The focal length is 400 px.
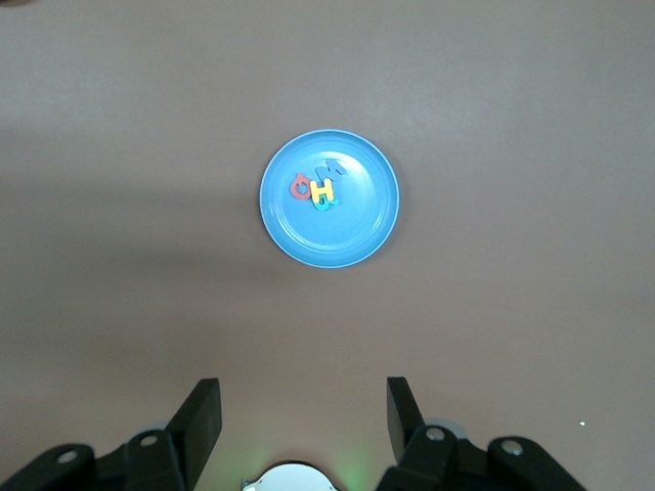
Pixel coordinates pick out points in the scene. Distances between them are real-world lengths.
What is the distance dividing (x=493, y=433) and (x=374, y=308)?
313 millimetres

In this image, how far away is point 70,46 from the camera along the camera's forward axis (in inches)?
21.11

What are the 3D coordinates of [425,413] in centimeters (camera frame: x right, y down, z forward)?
(16.2, 28.2, 66.7)

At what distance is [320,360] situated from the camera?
0.646m

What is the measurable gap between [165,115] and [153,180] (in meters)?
0.096

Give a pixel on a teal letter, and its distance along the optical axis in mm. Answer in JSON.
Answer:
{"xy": [325, 205], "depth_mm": 575}

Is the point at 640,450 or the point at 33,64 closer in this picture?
the point at 33,64

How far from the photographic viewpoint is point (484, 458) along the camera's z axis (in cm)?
10.6

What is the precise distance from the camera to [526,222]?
0.587 meters

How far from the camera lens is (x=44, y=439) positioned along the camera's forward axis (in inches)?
27.16

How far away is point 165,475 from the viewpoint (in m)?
0.090

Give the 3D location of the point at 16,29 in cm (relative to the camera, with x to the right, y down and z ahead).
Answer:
(-42.2, -29.5, 53.2)

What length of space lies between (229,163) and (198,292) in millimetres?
208

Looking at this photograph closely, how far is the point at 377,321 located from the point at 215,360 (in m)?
0.272

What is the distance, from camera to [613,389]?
65.2 centimetres

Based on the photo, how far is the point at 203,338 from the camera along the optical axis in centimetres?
63.9

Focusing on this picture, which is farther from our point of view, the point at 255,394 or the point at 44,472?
the point at 255,394

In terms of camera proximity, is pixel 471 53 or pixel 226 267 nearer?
pixel 471 53
